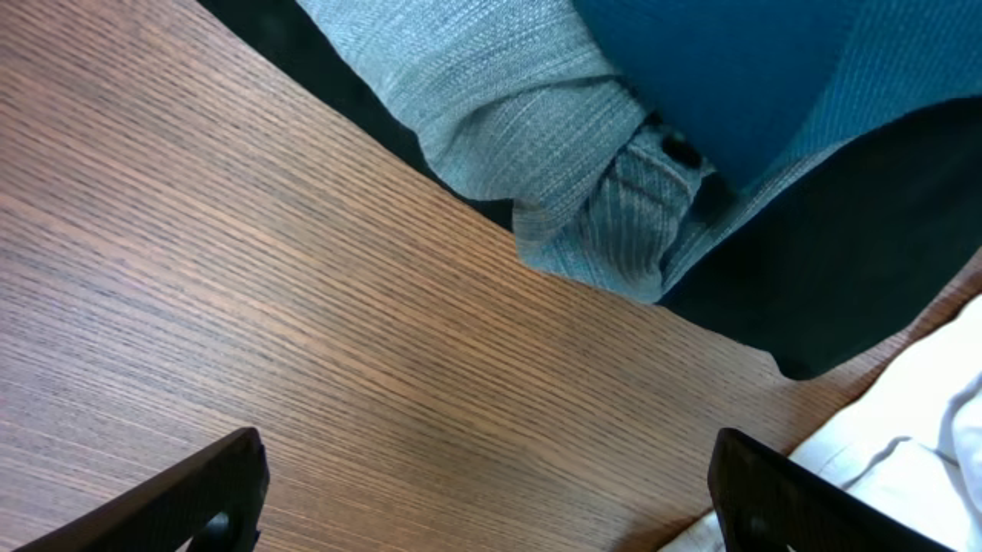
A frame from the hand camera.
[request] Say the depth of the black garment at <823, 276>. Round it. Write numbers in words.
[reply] Fourteen centimetres.
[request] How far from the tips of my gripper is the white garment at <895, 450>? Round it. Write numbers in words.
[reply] Twenty centimetres.
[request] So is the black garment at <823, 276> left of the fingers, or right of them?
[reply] Right.
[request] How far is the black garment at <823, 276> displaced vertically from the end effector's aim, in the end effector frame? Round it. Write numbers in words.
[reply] Up: one centimetre.
